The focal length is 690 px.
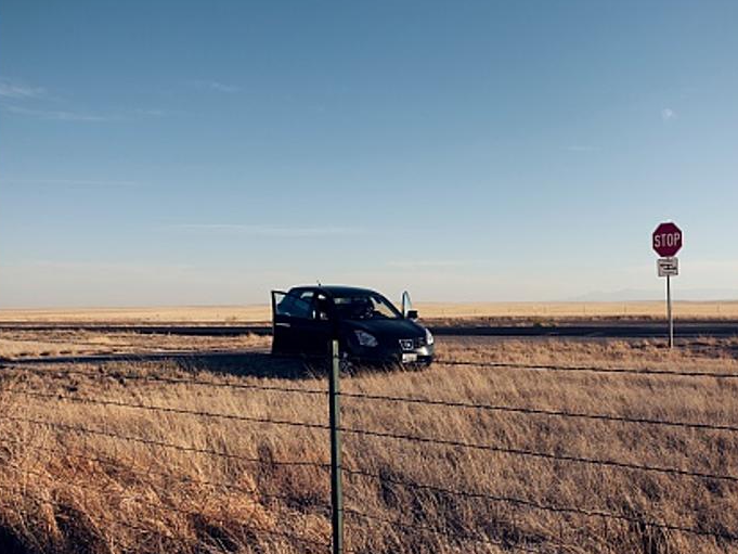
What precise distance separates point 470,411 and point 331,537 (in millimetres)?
4584

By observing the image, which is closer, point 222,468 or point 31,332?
point 222,468

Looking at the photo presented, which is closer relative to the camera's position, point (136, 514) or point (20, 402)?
point (136, 514)

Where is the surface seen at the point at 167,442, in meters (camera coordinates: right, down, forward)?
(-1.73, 1.44, 6.11)

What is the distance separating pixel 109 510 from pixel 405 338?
814 centimetres

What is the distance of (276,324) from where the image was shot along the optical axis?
14021 mm

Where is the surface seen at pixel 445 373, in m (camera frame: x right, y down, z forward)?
(1.39, 1.74, 12.26)

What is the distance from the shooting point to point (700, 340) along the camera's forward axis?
2000 centimetres

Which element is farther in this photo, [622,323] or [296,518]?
[622,323]

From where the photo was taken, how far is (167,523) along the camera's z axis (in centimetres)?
439

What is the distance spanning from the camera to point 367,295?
45.0ft

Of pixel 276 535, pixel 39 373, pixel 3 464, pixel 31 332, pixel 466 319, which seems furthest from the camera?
pixel 466 319

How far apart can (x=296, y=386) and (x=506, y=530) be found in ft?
22.8

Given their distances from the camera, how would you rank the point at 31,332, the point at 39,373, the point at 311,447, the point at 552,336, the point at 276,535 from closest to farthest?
the point at 276,535 → the point at 311,447 → the point at 39,373 → the point at 552,336 → the point at 31,332

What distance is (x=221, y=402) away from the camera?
9133 mm

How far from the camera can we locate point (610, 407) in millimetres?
8374

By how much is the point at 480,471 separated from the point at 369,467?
0.99 m

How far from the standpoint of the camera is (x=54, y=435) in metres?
6.20

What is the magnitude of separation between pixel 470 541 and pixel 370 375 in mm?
7578

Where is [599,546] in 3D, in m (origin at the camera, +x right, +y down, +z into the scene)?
(1.39, 1.63, 4.01)

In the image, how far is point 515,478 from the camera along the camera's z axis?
5532 millimetres

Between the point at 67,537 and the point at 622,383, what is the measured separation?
8547 millimetres

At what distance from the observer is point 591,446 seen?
21.1 ft
